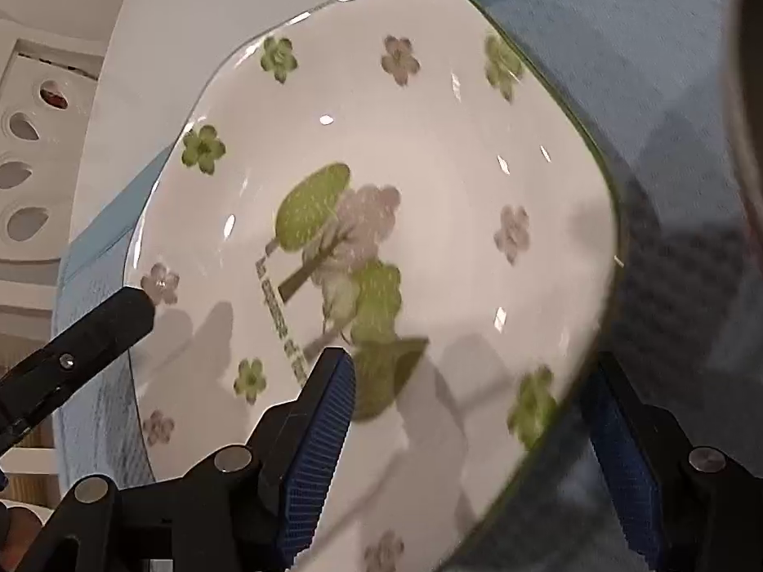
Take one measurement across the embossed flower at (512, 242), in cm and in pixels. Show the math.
Actual size ≈ 1.5 cm
Edges: (509, 205), (514, 263)
Size in pixels = √((514 - 509)² + (263 - 205)²) = 58 px
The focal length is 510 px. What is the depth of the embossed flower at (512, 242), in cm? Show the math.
Distance from the camera = focal length · actual size / size in pixels = 510 · 1.5 / 58 = 13.2 cm
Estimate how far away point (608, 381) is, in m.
0.095
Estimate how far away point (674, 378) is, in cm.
10.7
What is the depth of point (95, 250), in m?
0.273
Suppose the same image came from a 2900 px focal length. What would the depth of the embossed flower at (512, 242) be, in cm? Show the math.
Distance from the camera = focal length · actual size / size in pixels = 2900 · 1.5 / 58 = 75.0 cm
